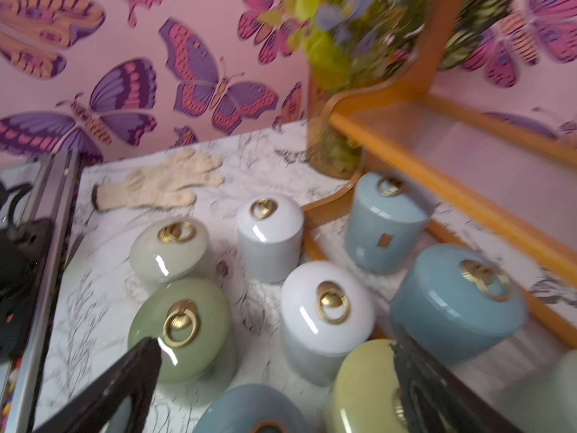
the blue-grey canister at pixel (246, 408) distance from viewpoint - 14 centimeters.
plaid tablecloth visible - No.
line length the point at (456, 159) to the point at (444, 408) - 22 centimeters.
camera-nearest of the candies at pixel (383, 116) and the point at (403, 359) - Not visible.
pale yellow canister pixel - (357, 386)
